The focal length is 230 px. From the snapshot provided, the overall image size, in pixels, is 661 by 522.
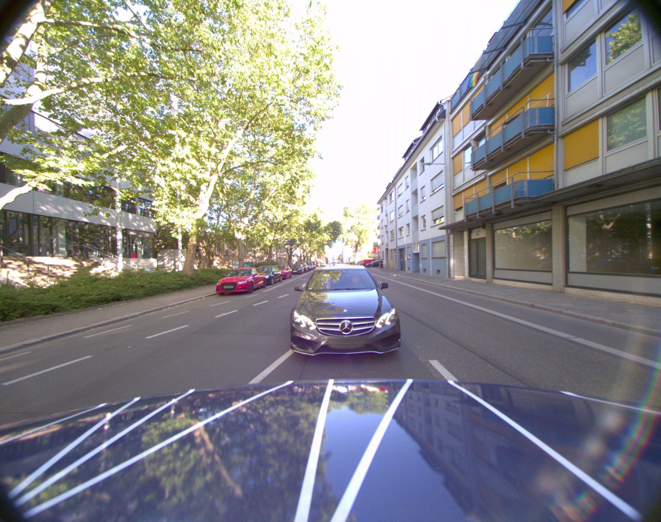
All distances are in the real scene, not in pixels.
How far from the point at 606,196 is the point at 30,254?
31.3m

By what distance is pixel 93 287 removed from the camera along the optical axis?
30.8 feet

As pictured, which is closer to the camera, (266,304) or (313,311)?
(313,311)

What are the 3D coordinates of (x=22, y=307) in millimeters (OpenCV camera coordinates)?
(-8634, 1217, 6475)

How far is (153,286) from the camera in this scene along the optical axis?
37.8ft

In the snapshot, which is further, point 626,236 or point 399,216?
point 399,216

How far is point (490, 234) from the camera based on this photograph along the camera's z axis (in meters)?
12.9

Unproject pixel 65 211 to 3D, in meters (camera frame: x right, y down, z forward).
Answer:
(-21.34, -4.19, 18.60)

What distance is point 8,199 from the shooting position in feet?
22.0

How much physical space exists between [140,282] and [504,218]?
730 inches

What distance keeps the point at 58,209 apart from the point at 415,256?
31871 millimetres

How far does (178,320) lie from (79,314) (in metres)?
3.58

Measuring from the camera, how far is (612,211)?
727 cm

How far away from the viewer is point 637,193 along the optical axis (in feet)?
21.9

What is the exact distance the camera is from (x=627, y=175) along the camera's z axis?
20.0 feet

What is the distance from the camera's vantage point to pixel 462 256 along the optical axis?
16861mm

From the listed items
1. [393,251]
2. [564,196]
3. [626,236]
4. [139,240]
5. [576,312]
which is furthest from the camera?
[393,251]

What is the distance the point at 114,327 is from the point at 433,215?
2153 centimetres

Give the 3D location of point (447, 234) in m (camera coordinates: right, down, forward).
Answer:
(8.61, -2.16, 17.22)

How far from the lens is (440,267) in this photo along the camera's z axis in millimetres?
19202

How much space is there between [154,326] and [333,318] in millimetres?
6279

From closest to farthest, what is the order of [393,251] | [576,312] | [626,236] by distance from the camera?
1. [576,312]
2. [626,236]
3. [393,251]

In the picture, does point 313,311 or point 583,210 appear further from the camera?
point 583,210
